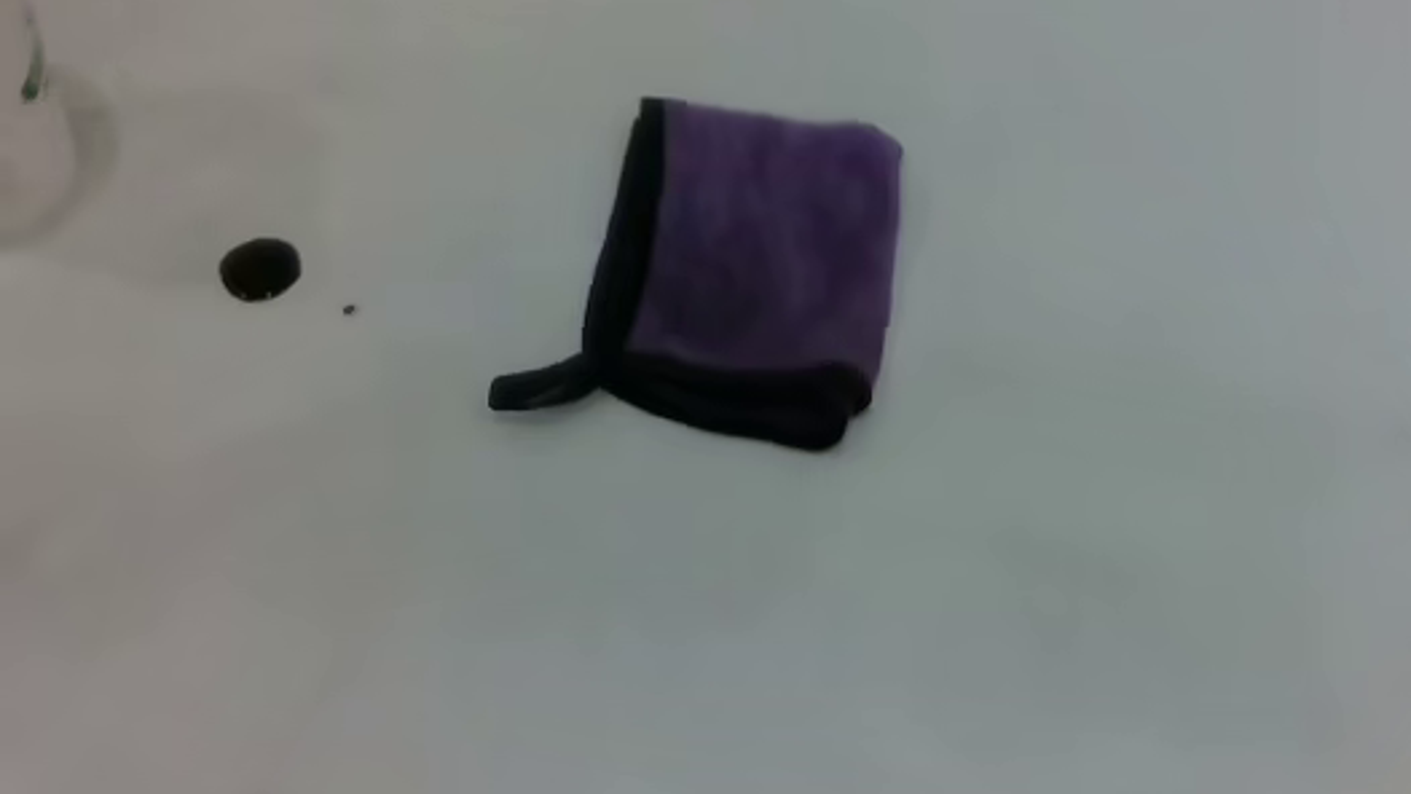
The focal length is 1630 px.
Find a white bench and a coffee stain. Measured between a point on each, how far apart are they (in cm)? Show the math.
White bench: pixel (1205, 350), depth ≈ 59.5 cm
Coffee stain: pixel (258, 269), depth ≈ 58.1 cm
Difference across the image ≈ 34.0 cm
Depth difference = 59.5 - 58.1 = 1.4 cm
Total distance = √(difference across the image² + depth difference²) = √(34.0² + 1.4²) = 34.0 cm
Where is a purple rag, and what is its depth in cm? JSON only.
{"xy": [749, 269], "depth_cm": 58.1}
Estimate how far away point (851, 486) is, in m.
0.558
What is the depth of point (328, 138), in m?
0.612
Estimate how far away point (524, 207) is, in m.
0.603
